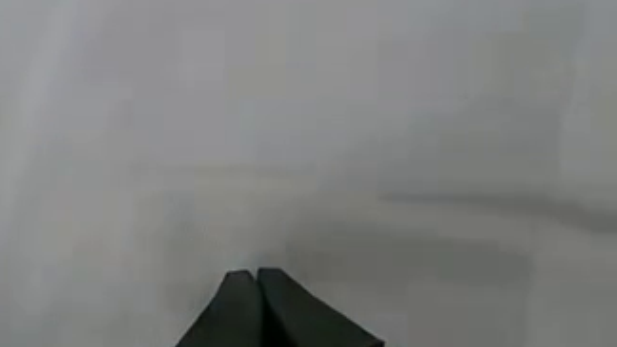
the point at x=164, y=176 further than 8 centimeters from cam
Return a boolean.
true
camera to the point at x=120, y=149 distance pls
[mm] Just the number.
125
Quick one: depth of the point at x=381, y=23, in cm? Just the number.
12.8
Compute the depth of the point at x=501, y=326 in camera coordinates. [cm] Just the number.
10.9
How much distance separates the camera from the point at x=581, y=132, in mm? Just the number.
116
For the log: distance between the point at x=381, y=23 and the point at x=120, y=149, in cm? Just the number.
5.9
